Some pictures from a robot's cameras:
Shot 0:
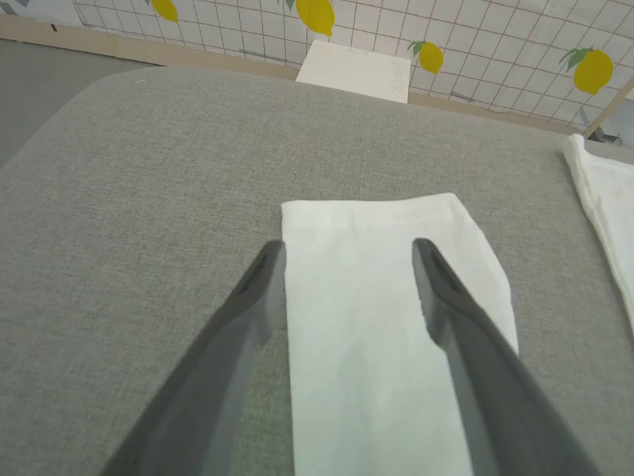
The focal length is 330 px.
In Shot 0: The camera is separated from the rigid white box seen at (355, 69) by 66.3 cm.
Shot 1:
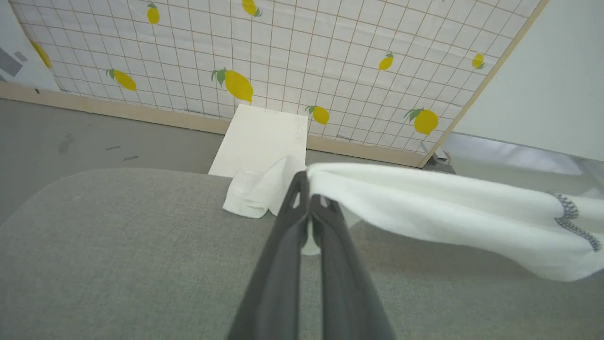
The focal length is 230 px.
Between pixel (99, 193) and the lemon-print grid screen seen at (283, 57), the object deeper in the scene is the lemon-print grid screen seen at (283, 57).
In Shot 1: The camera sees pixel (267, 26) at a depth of 56.7 cm.
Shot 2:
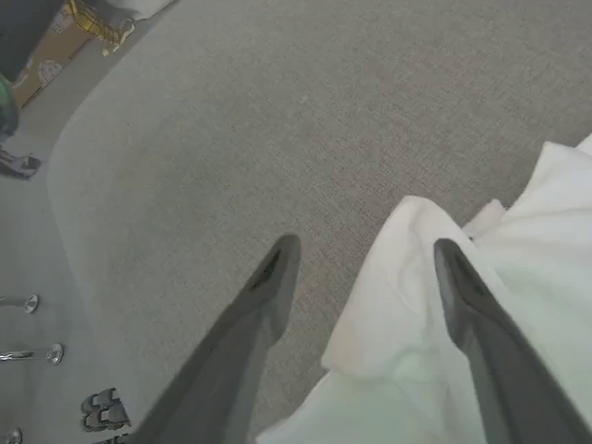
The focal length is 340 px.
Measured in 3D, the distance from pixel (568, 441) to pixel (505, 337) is 2.1 cm.
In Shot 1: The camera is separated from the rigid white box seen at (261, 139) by 64.5 cm.
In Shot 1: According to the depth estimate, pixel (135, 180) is 25.7 cm from the camera.
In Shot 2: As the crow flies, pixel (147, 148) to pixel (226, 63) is 9.4 cm.
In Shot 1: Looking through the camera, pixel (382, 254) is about 23.2 cm away.
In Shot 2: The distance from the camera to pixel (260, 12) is 29.7 cm.
